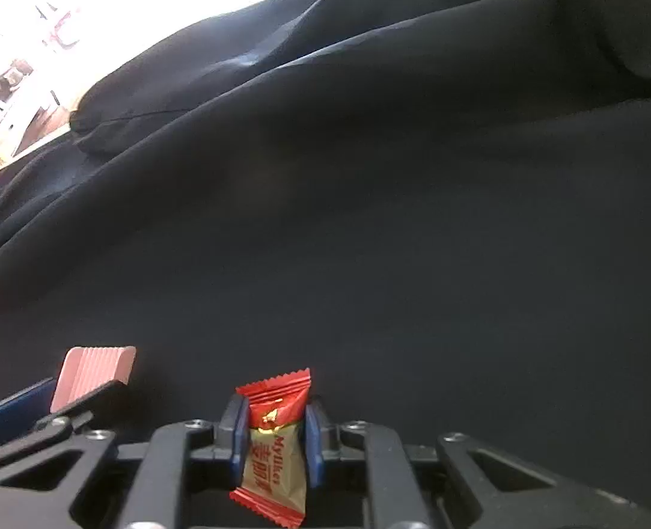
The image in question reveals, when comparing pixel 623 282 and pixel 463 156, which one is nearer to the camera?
pixel 623 282

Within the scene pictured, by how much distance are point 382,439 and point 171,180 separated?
190 mm

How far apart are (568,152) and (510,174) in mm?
33

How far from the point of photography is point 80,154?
0.365m

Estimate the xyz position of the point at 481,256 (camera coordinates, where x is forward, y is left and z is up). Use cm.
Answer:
(18.4, -6.6, 0.4)

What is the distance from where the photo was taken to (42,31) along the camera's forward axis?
255.2 cm

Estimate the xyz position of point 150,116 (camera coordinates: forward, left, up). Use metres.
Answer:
(0.293, 0.123, 0.109)

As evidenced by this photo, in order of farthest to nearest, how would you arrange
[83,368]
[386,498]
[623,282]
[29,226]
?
[29,226] → [83,368] → [623,282] → [386,498]

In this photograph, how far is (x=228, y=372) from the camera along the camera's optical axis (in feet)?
0.643

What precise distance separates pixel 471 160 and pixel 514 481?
0.538 feet

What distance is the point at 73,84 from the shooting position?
2753 millimetres

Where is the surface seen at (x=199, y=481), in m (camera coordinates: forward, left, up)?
(0.087, 0.027, -0.047)

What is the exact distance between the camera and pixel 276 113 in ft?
0.715

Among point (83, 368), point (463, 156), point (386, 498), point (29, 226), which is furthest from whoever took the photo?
point (29, 226)

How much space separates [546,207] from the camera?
0.599 ft

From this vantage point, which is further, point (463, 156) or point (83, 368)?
point (463, 156)

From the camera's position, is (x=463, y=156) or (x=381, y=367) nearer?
(x=381, y=367)

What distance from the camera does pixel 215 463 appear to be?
8.7 centimetres

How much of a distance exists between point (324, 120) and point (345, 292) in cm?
8.7

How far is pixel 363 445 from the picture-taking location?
91 millimetres

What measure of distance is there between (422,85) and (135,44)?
328.5cm

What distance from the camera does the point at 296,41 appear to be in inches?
9.92

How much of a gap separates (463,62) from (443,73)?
0.013 metres
